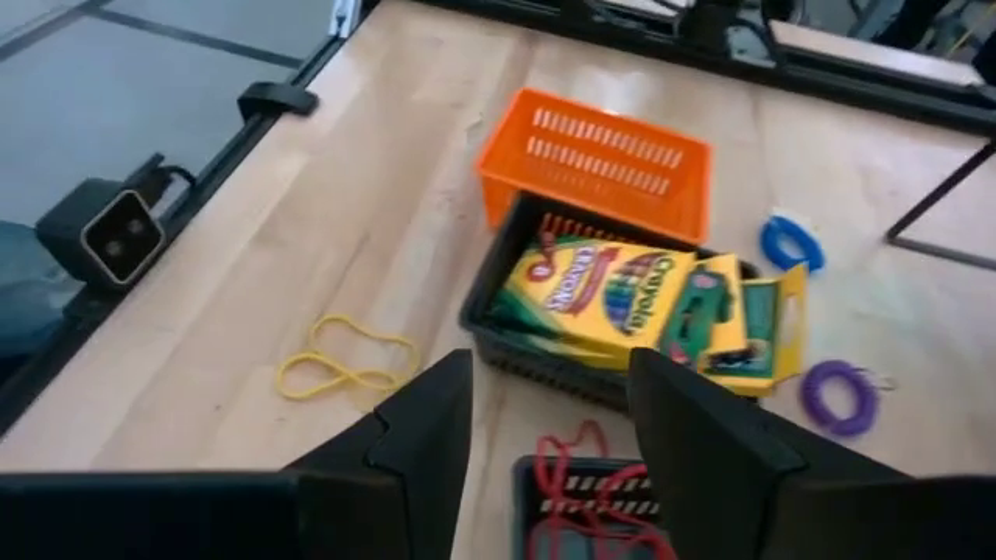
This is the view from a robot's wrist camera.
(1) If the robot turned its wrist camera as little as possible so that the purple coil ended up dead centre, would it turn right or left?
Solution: right
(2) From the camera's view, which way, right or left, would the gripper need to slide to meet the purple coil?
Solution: right
